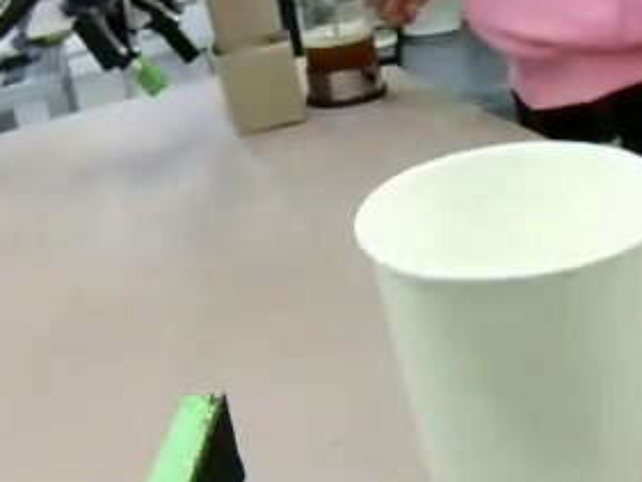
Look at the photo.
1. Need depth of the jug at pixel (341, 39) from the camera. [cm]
94.0
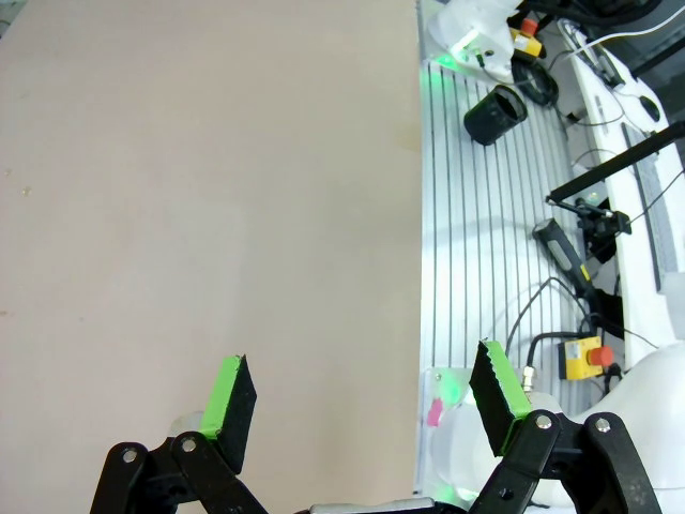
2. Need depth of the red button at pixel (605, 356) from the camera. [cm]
57.6
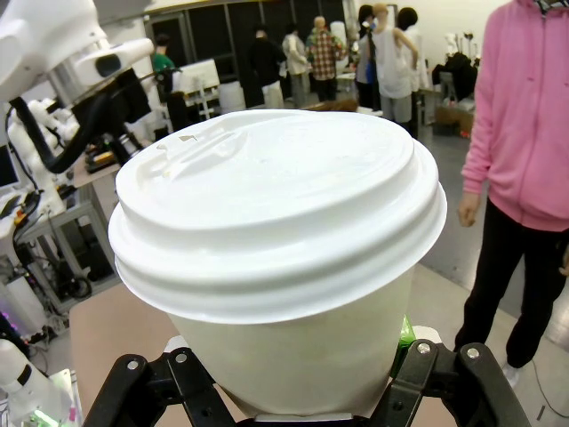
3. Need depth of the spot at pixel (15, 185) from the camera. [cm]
212.8
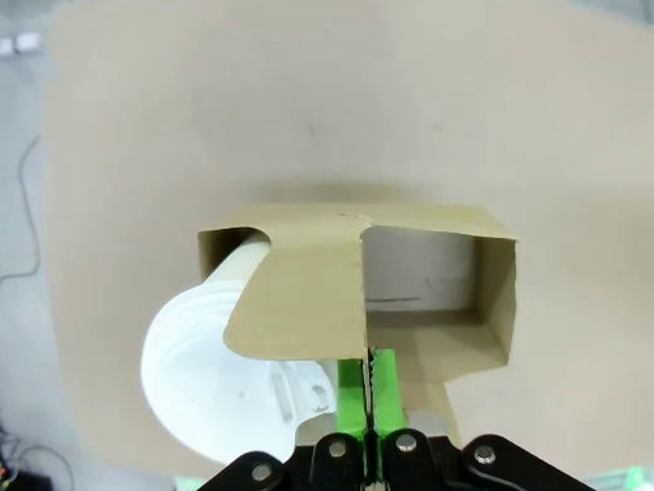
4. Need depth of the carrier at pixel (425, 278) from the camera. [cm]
45.6
